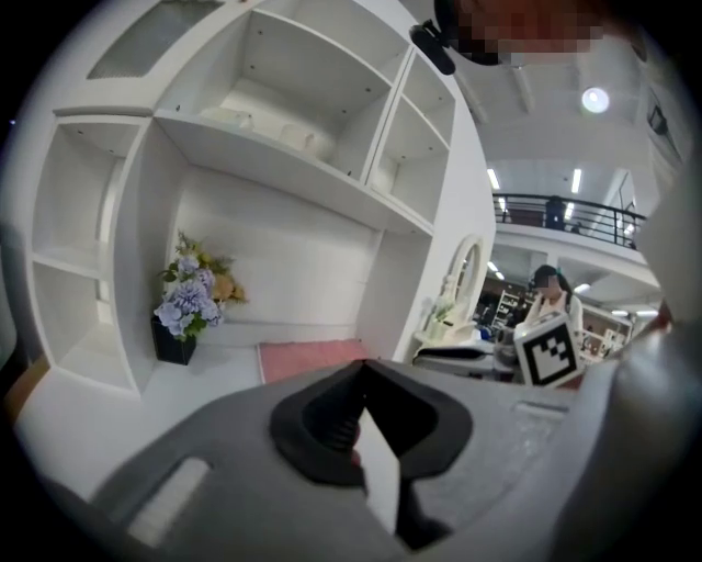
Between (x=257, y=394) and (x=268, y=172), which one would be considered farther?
(x=268, y=172)

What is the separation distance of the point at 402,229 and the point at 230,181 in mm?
537

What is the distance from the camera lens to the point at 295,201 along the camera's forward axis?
464mm

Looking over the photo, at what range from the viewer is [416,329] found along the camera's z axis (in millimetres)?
1070

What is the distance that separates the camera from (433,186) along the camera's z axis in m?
0.479

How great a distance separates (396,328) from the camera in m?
0.547

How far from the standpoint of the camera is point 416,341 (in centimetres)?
108.4

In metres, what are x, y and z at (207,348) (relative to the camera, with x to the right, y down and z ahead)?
(-0.438, 0.205, 0.373)

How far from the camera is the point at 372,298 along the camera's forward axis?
0.664 meters

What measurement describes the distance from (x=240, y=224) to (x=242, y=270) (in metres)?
0.133

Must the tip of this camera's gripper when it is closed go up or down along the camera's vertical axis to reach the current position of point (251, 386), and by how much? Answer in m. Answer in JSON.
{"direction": "down", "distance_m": 0.211}

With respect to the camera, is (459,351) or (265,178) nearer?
(459,351)

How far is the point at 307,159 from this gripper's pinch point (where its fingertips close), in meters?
0.297

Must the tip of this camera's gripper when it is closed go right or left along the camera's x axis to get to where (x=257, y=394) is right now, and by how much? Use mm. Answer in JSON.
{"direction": "left", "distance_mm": 54}

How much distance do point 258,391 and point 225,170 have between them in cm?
51.0

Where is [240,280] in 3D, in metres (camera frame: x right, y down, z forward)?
(-0.339, 0.003, 0.432)

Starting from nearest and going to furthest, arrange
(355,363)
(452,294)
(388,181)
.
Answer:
1. (355,363)
2. (388,181)
3. (452,294)

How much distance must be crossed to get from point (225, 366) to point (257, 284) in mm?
251

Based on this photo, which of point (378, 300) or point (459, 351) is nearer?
point (459, 351)

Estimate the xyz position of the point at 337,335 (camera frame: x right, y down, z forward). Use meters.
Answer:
(-0.076, 0.234, 0.667)

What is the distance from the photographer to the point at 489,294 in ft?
16.956

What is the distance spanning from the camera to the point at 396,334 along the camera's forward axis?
0.544m

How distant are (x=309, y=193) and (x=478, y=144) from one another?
175.3cm

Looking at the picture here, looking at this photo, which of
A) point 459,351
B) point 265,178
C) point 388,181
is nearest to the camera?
point 459,351

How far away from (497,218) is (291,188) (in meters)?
4.737

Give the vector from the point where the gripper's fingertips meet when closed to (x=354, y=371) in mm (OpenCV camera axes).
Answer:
(-8, 3, -16)

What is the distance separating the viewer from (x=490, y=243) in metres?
1.742
